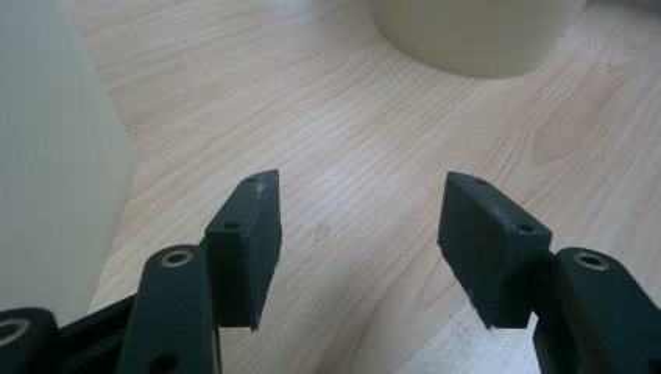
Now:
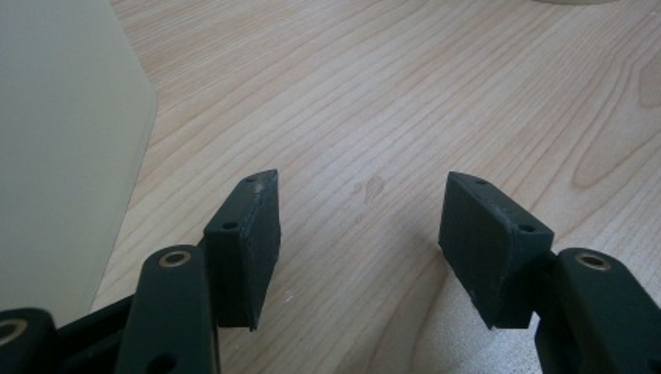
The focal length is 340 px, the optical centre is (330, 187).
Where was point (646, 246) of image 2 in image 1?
hidden
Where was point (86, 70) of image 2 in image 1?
[82, 142]
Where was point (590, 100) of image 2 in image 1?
[496, 157]
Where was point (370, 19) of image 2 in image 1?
[323, 87]
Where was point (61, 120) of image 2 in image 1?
[62, 185]
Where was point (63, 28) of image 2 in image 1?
[68, 113]
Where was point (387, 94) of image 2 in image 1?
[335, 152]
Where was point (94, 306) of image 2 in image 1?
hidden
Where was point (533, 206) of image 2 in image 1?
hidden
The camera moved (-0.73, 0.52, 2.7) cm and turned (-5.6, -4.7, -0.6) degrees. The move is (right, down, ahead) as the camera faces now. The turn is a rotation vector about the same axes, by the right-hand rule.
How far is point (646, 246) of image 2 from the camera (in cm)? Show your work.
Same point in image 1: hidden, so can't triangulate
Depth by eye ≈ 11.0 cm
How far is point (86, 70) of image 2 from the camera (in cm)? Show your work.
Same point in image 1: (82, 142)
Lens distortion: small
With the camera's turn undone = (82, 142) rotated by (5.6, 4.7, 0.6) degrees = (119, 109)
Shift in y = 109 − 70 = 39 px
Pixels from centre = 109 − 187 = -78 px
Depth = (focal length × move down − pixels from centre × move ahead) ÷ shift = (340 × 0.52 − (-78) × 2.7) ÷ 39 = (176.8 − (-210.6)) ÷ 39 = 387.4 ÷ 39 = 9.9 cm
